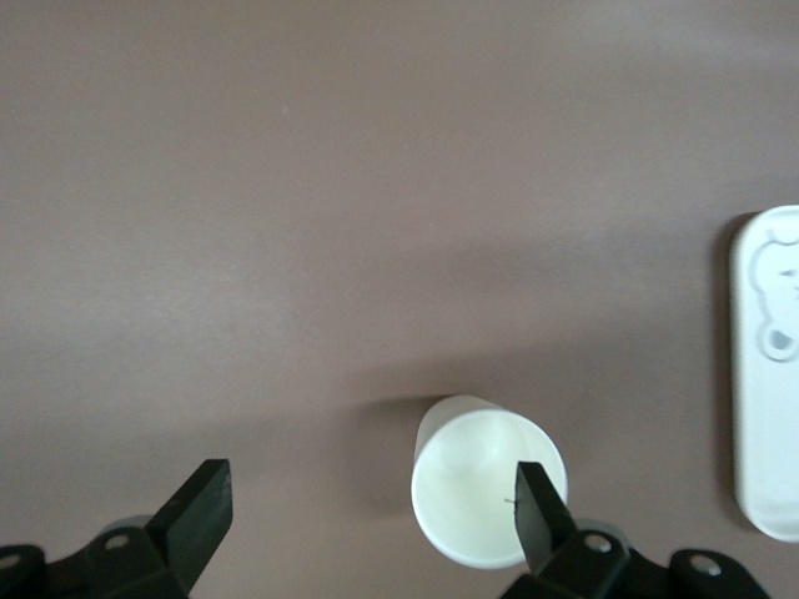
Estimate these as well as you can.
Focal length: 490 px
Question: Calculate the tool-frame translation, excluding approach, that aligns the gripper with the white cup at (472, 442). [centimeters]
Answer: 5.5 cm to the right; 4.1 cm down.

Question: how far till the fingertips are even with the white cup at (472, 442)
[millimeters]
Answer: 149 mm.

